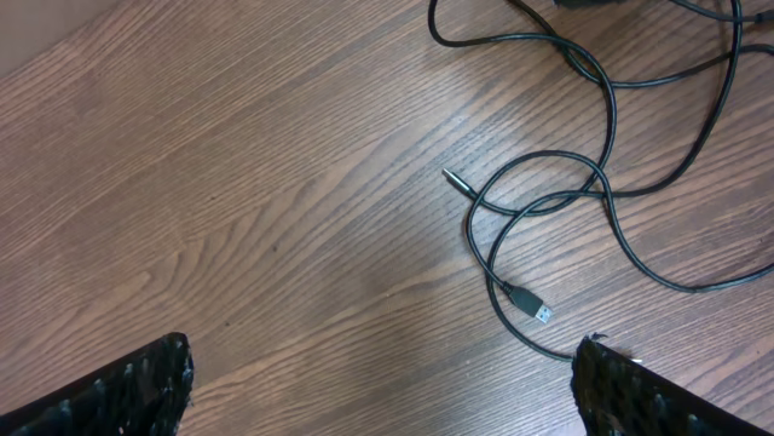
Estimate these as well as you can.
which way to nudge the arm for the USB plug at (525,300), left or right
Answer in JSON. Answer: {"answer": "right"}
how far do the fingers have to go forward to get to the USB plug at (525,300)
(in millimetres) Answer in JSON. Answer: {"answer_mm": 188}
